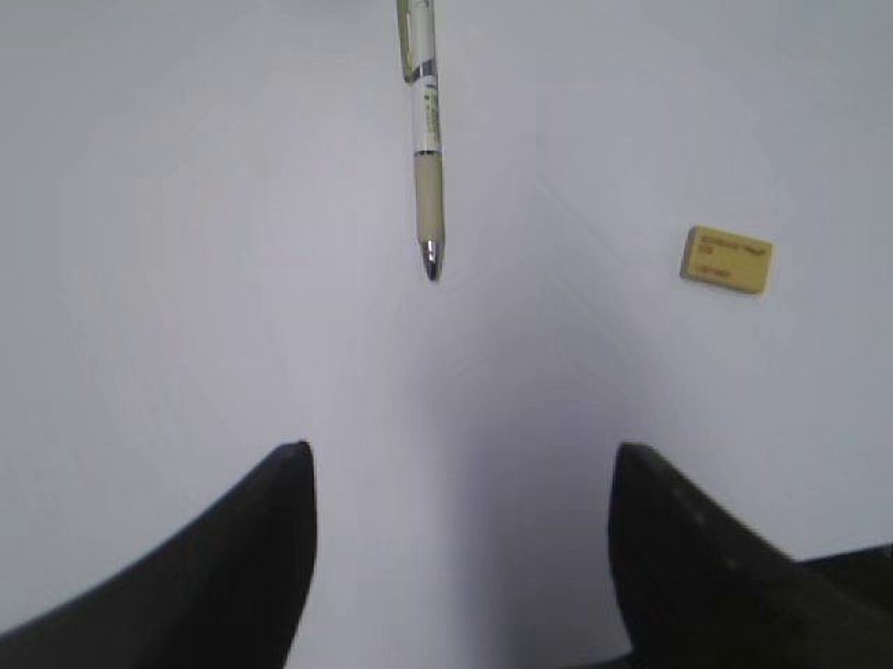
A mislabeled point sits on the eraser @ (723, 258) although it was supposed to mark the pen @ (429, 119). Is the mistake an offset to the right or left?
Answer:
right
Would a hand coming straight in from the right edge of the frame pass the eraser @ (723, 258)'s horizontal position before reaching the pen @ (429, 119)'s?
Answer:
yes
If the picture were flipped upside down, would the eraser @ (723, 258) be above the pen @ (429, 119)?
Answer:
yes
